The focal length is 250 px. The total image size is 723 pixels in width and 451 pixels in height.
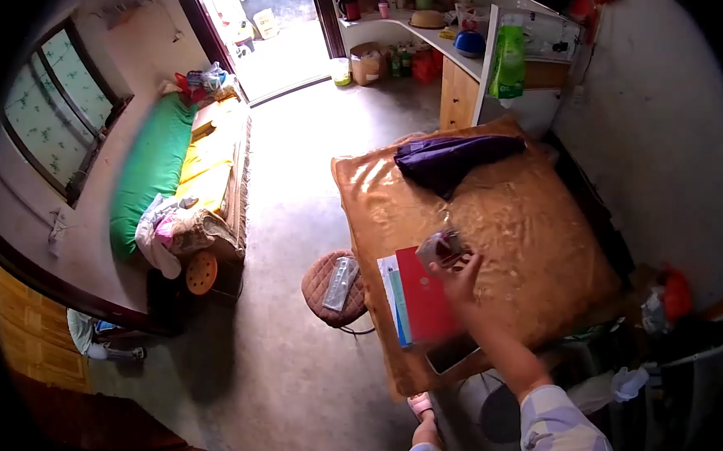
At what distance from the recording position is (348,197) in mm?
853

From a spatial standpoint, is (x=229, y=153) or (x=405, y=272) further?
(x=229, y=153)

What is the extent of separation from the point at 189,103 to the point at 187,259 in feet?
6.416

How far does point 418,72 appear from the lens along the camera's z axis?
291.3cm

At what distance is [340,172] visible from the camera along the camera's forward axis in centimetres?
91.6

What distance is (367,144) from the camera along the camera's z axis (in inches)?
85.17

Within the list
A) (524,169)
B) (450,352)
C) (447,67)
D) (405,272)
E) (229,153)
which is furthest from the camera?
(229,153)

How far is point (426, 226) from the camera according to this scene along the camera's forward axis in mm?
754

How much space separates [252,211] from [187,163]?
872 mm

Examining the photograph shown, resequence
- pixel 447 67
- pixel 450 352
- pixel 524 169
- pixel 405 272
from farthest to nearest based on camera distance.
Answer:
pixel 447 67 > pixel 524 169 > pixel 450 352 > pixel 405 272

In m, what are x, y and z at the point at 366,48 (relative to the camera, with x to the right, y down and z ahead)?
(0.040, -1.983, 2.331)

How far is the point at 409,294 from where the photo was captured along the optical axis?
22.75 inches

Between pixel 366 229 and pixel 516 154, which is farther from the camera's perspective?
pixel 516 154

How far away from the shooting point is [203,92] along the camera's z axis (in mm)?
2117

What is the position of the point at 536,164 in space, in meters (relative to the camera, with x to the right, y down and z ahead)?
(0.764, -0.273, 0.896)

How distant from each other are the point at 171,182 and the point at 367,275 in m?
1.983

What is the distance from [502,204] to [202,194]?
72.01 inches

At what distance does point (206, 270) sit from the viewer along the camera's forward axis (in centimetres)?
137.4

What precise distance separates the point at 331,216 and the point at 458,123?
1086 mm

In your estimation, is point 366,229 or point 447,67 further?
point 447,67

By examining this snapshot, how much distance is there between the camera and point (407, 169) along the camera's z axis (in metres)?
0.820

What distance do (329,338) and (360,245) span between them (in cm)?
86.0

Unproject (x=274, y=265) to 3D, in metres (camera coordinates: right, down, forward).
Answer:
(-0.598, 0.274, 1.656)
